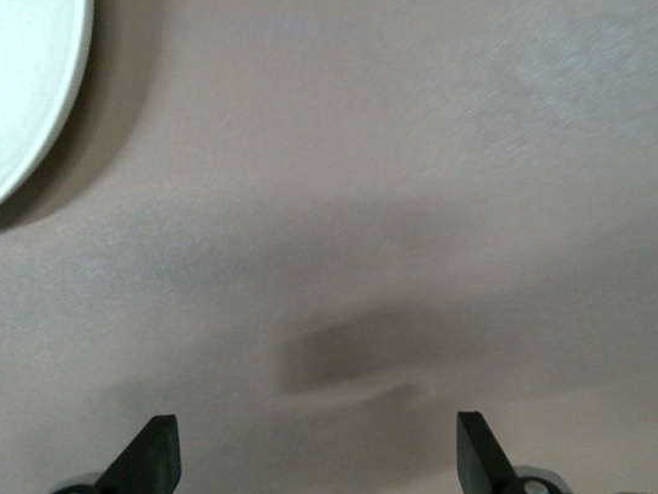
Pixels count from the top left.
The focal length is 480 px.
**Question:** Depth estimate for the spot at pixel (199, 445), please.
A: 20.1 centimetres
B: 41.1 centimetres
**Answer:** A

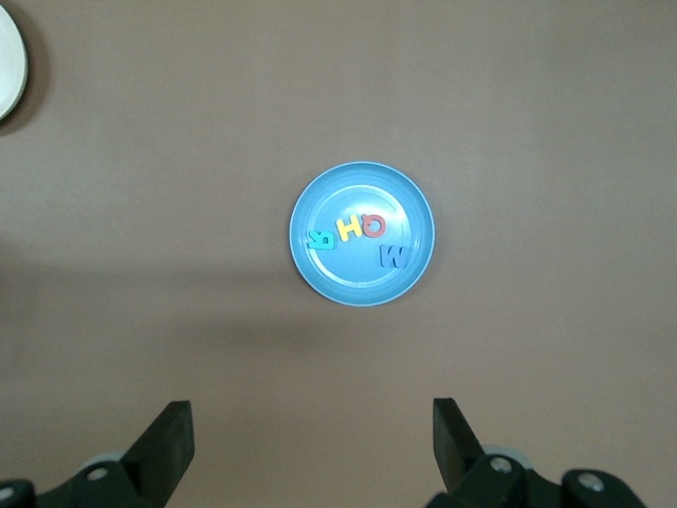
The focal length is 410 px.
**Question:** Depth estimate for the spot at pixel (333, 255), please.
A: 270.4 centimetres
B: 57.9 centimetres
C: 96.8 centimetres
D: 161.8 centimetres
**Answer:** B

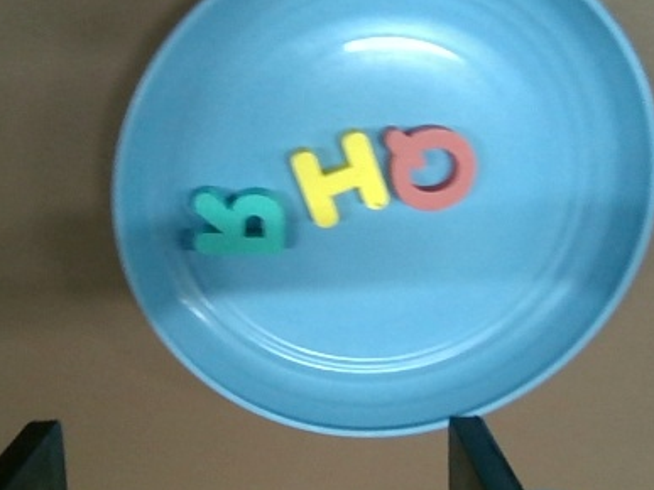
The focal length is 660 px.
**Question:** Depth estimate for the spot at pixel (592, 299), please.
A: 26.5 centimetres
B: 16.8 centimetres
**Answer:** A

